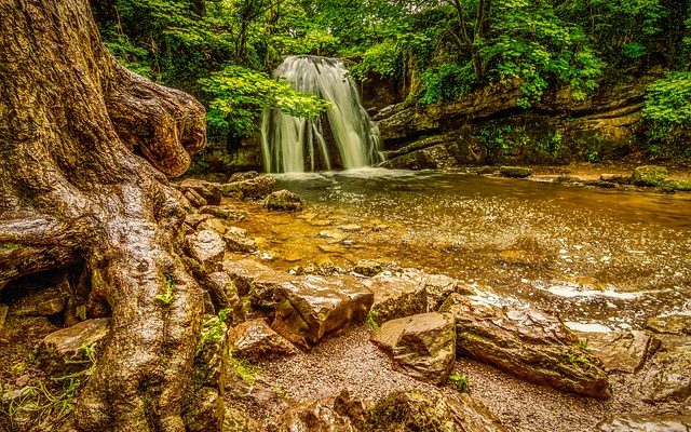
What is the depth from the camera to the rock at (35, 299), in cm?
159.6
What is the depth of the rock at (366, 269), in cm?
410.9
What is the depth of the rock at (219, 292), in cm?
230.7
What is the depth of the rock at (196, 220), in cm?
443.6
